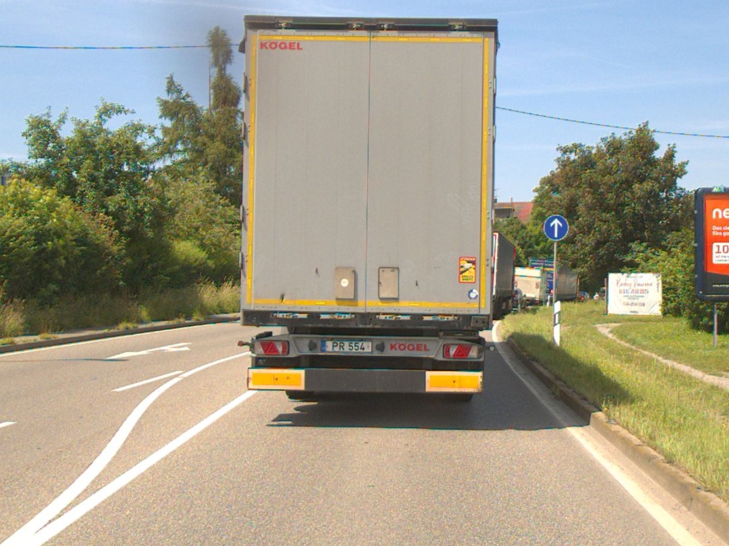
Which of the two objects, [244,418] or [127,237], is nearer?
[244,418]

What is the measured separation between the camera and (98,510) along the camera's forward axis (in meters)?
6.89

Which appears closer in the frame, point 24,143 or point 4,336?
point 4,336

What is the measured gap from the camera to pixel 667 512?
695cm

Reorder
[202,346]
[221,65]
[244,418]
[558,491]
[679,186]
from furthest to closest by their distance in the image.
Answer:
[221,65] → [679,186] → [202,346] → [244,418] → [558,491]

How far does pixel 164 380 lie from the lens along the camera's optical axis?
610 inches

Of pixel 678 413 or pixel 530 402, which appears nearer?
pixel 678 413

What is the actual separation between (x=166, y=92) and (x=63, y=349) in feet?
121

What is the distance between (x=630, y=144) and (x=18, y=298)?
108 feet

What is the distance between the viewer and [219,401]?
1287 cm

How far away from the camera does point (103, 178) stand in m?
31.9

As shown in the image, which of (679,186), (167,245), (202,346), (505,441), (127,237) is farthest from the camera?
(679,186)

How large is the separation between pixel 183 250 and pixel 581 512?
32726 mm

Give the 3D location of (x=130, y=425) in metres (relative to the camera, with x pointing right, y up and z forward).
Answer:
(-2.38, -1.48, 10.86)

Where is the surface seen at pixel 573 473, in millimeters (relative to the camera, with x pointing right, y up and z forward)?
(1659, -1520, 8343)

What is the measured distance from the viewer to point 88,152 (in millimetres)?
32463

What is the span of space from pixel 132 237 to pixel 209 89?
2527 cm

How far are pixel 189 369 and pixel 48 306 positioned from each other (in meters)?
10.1

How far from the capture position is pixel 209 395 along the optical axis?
44.9 feet

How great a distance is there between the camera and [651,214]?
49434 mm

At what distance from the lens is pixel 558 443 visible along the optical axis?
32.4 feet

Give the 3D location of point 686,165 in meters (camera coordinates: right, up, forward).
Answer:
(15.72, 5.03, 51.00)

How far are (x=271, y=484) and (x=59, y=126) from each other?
26.9 m
